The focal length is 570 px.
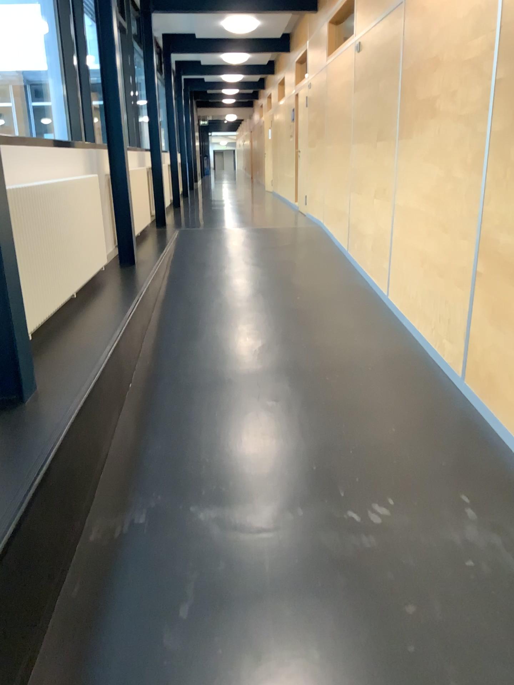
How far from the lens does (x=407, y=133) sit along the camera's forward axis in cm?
419

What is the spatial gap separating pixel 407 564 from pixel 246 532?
631 millimetres

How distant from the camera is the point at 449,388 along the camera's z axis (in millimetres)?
3465

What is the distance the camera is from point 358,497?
2510mm

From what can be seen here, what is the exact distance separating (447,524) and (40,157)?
120 inches

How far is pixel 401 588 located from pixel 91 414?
1.46 m

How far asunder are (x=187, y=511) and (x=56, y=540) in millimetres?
628

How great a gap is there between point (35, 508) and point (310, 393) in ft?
6.38

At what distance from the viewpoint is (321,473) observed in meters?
2.69

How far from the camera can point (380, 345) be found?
160 inches

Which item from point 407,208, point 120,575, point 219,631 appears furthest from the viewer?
point 407,208

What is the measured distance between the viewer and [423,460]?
2781 millimetres

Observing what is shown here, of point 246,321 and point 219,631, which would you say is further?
point 246,321

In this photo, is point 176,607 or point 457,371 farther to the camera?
point 457,371

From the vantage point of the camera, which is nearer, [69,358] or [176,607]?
[176,607]

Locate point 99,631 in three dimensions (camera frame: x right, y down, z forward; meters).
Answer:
(-0.51, 0.96, 1.84)

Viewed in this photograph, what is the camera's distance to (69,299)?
3.90 meters

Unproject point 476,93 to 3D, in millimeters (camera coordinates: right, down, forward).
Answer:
(1189, -1301, 3053)

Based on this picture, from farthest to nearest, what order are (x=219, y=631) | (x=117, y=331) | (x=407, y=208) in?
(x=407, y=208)
(x=117, y=331)
(x=219, y=631)

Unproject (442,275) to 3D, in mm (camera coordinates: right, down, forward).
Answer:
(1205, -385, 3674)

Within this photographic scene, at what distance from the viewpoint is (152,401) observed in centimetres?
336

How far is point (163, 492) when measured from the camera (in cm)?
257

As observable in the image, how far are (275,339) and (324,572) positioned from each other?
228 cm
